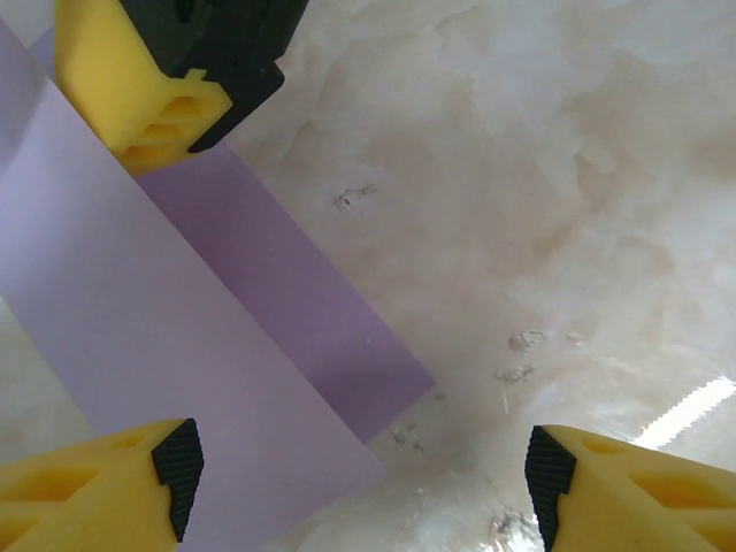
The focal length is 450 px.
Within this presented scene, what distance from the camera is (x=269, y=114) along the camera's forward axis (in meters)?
0.158

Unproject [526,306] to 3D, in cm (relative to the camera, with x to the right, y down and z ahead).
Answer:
(5.1, 0.8, 13.9)

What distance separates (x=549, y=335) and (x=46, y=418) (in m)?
0.172

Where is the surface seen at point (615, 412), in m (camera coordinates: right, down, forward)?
(0.076, 0.039, 0.133)

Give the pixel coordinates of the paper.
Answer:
(174, 312)

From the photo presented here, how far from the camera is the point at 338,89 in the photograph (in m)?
0.155

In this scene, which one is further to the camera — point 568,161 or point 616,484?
point 568,161

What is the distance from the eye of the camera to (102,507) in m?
0.062

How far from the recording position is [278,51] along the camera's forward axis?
0.274 ft

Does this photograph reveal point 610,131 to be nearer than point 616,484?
No

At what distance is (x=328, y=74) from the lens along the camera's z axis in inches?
6.16

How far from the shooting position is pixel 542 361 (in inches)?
5.39

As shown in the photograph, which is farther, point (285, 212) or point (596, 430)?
point (285, 212)

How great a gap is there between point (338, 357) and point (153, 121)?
0.085 meters

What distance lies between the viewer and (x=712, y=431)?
129 mm

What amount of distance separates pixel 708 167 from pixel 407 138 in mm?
93

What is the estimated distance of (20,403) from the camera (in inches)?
6.26

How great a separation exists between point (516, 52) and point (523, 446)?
0.126 m
